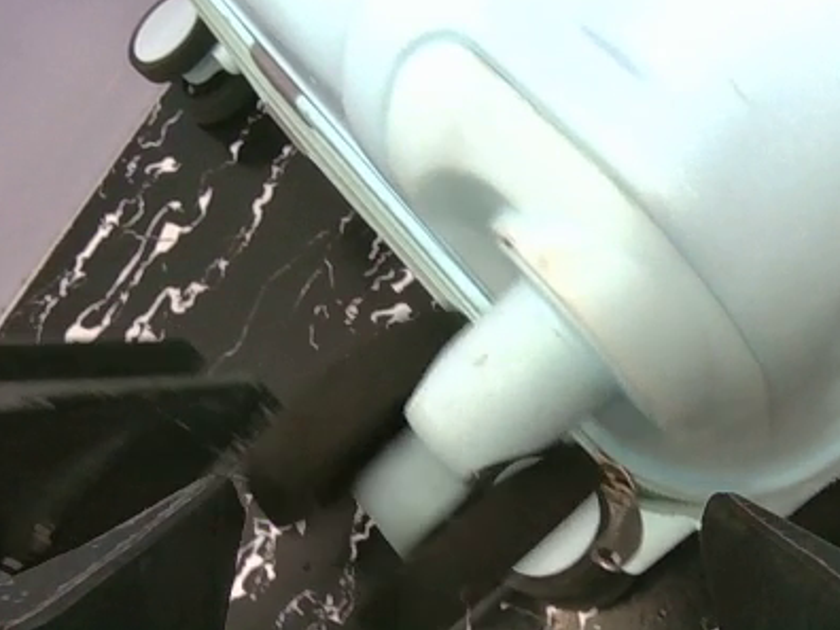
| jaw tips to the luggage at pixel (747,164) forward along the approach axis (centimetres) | 1.7 |
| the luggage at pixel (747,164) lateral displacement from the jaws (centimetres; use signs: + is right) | 4.0 |
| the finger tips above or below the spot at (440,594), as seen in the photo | above |
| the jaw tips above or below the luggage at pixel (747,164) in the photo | below |
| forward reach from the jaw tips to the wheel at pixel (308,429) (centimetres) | 5.5 |
